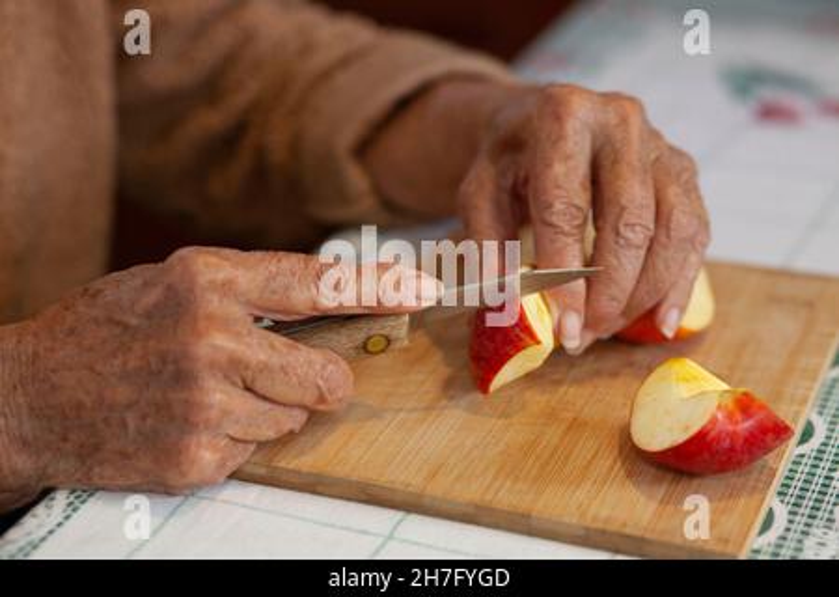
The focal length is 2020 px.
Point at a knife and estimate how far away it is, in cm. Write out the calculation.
Location: (401, 323)
Opposite edges: (256, 323), (595, 267)
Size in pixels = √((595 - 256)² + (323 - 267)²) = 344 px
Real size ≈ 14.5 cm
Depth = focal length · real size / size in pixels = 2020 · 14.5 / 344 = 85.1 cm
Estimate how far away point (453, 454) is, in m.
0.846
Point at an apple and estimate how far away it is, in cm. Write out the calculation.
Location: (701, 420)
Opposite edges: (634, 403), (785, 441)
Size in pixels = √((785 - 634)² + (441 - 403)²) = 156 px
Real size ≈ 6.3 cm
Depth = focal length · real size / size in pixels = 2020 · 6.3 / 156 = 81.6 cm
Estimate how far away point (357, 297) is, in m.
0.826
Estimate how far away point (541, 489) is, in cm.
82.1
